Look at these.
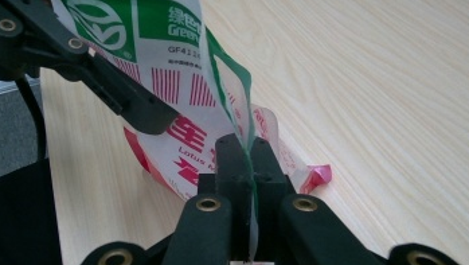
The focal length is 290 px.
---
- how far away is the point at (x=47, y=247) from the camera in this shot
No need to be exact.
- 27 cm
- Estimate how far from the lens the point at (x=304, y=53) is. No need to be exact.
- 34 cm
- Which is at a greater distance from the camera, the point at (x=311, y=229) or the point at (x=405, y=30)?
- the point at (x=405, y=30)
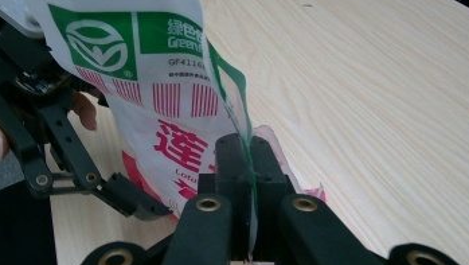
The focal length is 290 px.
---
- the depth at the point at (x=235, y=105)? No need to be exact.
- 10 cm
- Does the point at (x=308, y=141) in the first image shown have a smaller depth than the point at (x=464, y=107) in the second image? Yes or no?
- yes
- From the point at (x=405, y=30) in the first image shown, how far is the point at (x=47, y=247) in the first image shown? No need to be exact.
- 46 cm
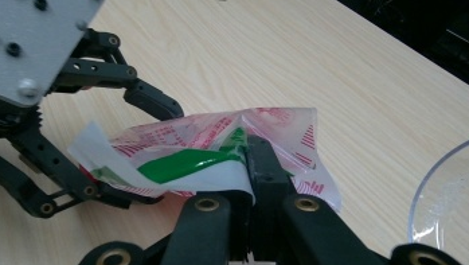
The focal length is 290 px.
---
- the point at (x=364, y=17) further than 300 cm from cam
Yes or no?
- no
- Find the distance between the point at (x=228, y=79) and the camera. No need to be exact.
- 35 cm
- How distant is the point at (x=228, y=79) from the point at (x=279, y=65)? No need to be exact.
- 8 cm
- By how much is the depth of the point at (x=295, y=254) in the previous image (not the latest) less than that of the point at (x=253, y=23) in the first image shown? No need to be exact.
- 30 cm
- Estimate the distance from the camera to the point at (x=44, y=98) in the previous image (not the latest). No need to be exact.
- 15 cm
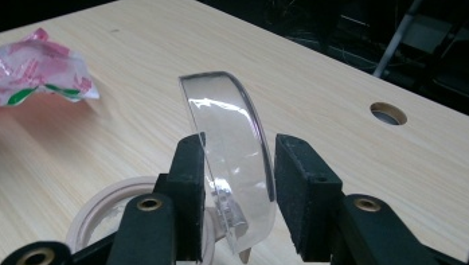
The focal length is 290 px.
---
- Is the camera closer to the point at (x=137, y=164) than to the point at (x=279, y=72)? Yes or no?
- yes
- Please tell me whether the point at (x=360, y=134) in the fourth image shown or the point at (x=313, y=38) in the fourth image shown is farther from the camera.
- the point at (x=313, y=38) in the fourth image shown
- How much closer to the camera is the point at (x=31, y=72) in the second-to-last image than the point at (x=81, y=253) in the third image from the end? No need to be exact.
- 11 cm
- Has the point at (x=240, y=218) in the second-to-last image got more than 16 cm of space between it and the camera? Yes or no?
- no
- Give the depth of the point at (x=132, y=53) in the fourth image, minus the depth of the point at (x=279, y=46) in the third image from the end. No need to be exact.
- 8 cm
